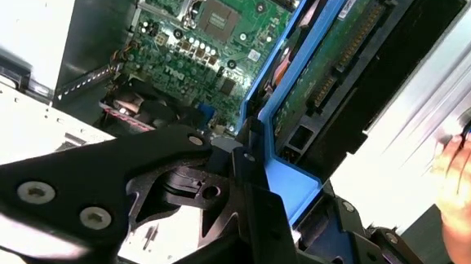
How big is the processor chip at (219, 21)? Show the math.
Actual size ≈ 4.0 cm
Edge pixels: (202, 12), (233, 29)
Apparent size = √((233 − 202)² + (29 − 12)²) = 35 px
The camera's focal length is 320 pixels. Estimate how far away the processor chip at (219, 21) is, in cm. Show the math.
Distance from the camera = focal length × actual size / apparent size = 320 × 4.0 / 35 = 36.6 cm
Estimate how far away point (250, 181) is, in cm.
10.7
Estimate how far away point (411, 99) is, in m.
0.446
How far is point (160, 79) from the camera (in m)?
0.424
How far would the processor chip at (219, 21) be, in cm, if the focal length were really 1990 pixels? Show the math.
Distance from the camera = focal length × actual size / apparent size = 1990 × 4.0 / 35 = 227.4 cm
